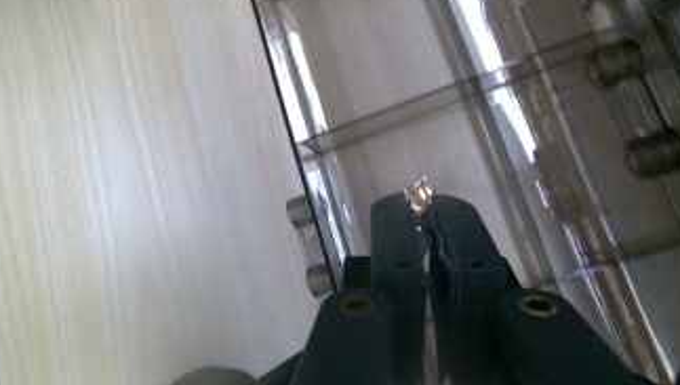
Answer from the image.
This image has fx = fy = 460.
(1) Work out how far the spot at <253, 245> is from the camera's viewpoint.
[a] 18.2 centimetres
[b] 74.1 centimetres
[c] 9.0 centimetres
[d] 36.7 centimetres
Solution: a
(2) How much further away from here is the spot at <140, 49> than the spot at <478, 160>?
[a] 8.8 centimetres
[b] 2.6 centimetres
[c] 1.4 centimetres
[d] 4.7 centimetres
Solution: d
(3) The spot at <20, 156> or the spot at <350, 169>: which one is nearer the camera?
[a] the spot at <20, 156>
[b] the spot at <350, 169>
Solution: b
(4) If you measured straight from the spot at <529, 272> to the spot at <350, 169> with a ruler, what would you get?
[a] 7.5 centimetres
[b] 4.7 centimetres
Solution: a
